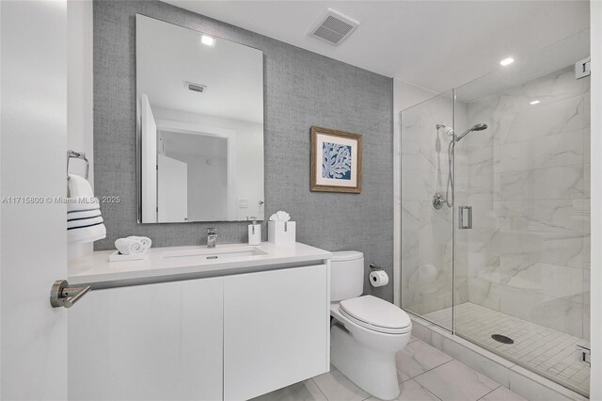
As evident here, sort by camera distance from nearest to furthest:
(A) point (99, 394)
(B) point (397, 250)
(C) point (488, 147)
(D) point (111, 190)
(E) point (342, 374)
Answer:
(A) point (99, 394)
(D) point (111, 190)
(E) point (342, 374)
(C) point (488, 147)
(B) point (397, 250)

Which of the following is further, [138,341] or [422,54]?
[422,54]

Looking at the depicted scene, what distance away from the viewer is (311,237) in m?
2.01

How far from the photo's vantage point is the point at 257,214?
180 centimetres

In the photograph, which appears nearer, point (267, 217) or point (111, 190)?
point (111, 190)

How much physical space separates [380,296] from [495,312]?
2.85 ft

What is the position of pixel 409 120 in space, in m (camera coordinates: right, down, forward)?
(0.99, -0.74, 2.40)

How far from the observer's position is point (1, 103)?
16.9 inches

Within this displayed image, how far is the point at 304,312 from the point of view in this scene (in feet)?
4.37

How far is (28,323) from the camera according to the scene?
0.51 m

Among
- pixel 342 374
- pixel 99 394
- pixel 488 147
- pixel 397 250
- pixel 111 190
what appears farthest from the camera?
pixel 397 250

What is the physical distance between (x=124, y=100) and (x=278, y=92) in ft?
3.14

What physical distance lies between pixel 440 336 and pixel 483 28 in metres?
2.20

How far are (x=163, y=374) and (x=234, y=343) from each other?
0.29m

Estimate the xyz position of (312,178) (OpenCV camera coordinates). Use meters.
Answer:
(0.09, -0.17, 2.00)

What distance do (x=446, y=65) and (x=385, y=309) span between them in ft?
6.72

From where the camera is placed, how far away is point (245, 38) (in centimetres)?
180

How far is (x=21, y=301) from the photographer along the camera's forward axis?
1.58 ft

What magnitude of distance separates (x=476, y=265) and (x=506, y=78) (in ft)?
4.74

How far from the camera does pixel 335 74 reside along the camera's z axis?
7.00 feet

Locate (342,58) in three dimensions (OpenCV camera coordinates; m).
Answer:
(0.34, -1.15, 2.13)

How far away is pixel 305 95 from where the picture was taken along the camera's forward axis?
2.00 meters

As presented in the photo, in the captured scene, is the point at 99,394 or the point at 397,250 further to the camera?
the point at 397,250
